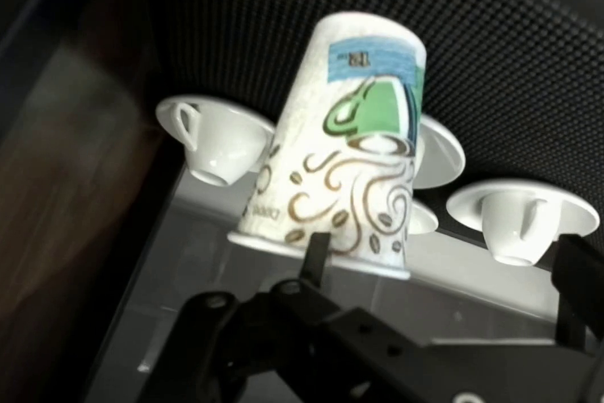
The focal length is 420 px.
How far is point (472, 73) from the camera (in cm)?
22.8
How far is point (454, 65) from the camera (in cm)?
22.6
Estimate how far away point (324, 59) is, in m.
0.200
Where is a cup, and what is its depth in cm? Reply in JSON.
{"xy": [521, 216], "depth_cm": 32.7}
